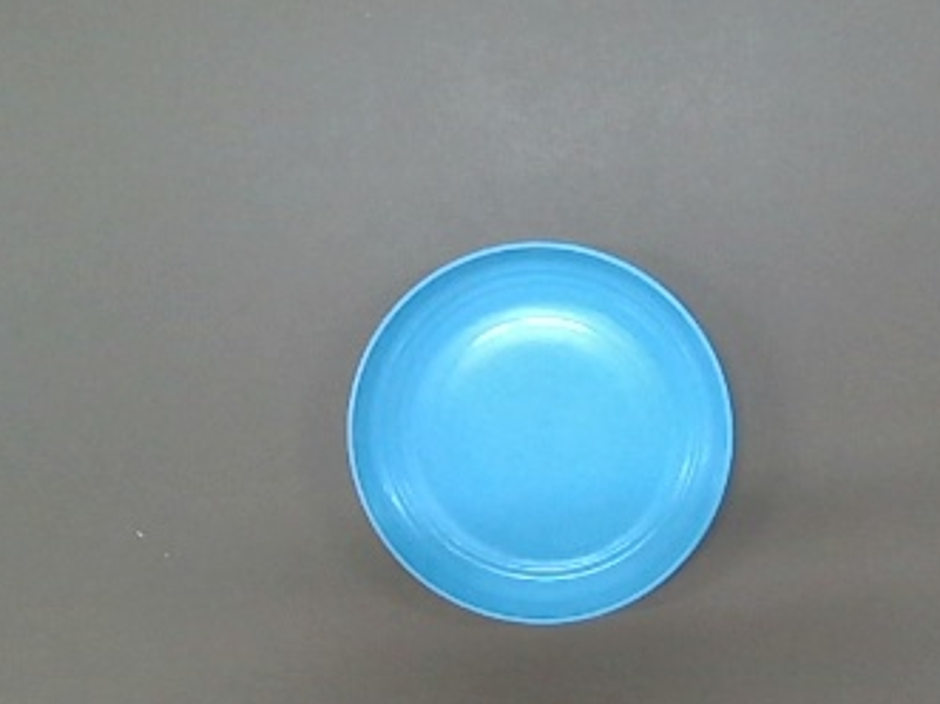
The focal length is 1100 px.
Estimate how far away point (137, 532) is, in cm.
59.7
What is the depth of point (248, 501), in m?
0.594
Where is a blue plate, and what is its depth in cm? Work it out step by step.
Pixel: (540, 432)
Endpoints: (347, 432), (734, 432)
Size in the image = 734 - 347 = 387 px
Real size ≈ 19.7 cm
Distance from the camera = focal length * real size / size in the image = 1100 * 19.7 / 387 = 56.0 cm
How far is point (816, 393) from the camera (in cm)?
58.2
